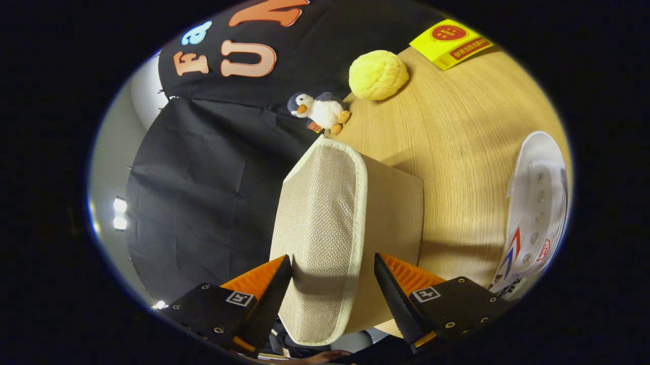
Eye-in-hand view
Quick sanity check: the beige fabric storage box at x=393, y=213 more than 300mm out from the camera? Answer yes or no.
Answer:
No.
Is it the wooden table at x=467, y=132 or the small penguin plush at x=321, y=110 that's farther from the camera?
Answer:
The small penguin plush.
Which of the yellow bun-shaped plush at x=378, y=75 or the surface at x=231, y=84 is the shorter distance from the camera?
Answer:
The yellow bun-shaped plush at x=378, y=75.
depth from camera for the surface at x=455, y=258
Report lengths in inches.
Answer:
6.2in.
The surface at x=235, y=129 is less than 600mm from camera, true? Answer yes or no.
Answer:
No.
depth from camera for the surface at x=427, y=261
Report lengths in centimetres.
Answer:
19.7cm.
